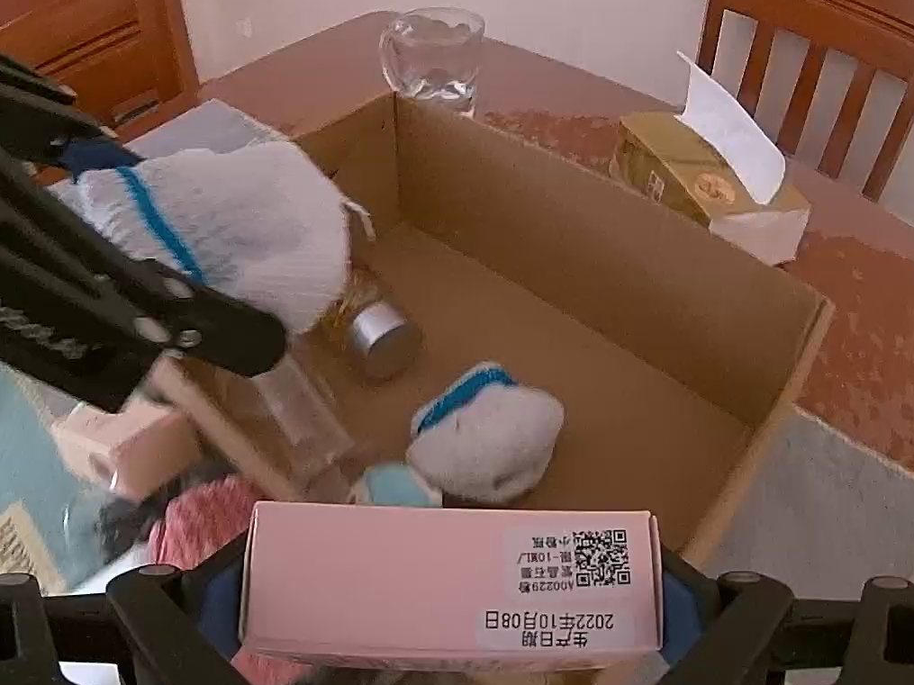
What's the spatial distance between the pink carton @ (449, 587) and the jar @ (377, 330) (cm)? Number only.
25.3
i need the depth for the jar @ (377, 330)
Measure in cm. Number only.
34.9
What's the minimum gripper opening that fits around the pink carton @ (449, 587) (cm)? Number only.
2.8
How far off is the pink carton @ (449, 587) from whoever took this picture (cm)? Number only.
10.7
